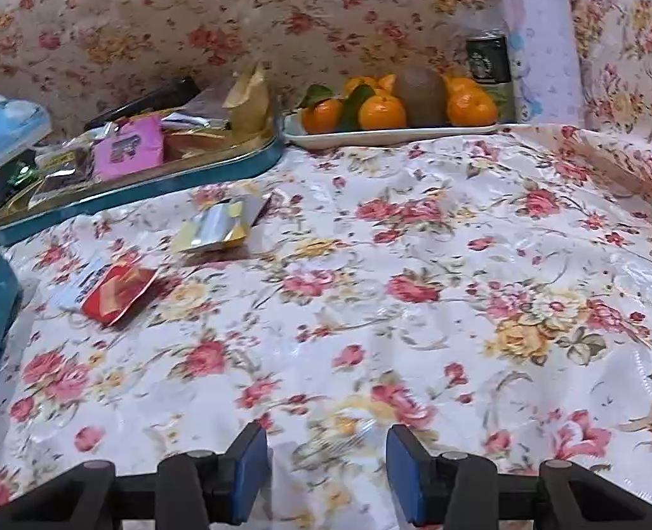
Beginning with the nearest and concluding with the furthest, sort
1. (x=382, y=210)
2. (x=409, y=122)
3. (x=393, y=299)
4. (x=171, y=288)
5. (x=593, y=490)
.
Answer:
(x=593, y=490)
(x=393, y=299)
(x=171, y=288)
(x=382, y=210)
(x=409, y=122)

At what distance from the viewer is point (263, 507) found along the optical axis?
0.473ft

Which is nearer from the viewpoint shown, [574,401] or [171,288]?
[574,401]

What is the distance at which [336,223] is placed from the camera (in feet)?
0.979

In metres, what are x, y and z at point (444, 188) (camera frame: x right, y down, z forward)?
(0.078, -0.052, 0.307)

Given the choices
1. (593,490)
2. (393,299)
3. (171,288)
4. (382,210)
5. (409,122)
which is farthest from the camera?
(409,122)

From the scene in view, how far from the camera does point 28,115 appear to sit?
17.04 inches

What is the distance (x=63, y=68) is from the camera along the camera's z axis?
470 millimetres

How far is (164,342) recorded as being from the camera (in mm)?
232

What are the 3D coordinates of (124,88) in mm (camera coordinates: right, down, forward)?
(-240, -218, 507)

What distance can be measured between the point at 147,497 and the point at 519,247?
223mm

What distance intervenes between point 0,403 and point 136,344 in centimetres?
9.2

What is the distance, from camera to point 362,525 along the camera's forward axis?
13.7cm

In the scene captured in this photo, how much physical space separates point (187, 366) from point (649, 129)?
1.171 ft

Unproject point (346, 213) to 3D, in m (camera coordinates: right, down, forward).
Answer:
(0.014, -0.034, 0.308)

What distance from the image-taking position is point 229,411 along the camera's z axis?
0.615 ft

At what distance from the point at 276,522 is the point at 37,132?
1.620 feet

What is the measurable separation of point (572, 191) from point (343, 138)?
7.34 inches

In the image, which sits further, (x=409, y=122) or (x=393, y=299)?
(x=409, y=122)

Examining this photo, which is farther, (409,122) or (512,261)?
(409,122)

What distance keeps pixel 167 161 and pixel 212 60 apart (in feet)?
0.538

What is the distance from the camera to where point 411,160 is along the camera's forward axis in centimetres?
32.5

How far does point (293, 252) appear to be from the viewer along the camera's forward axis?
0.278 m
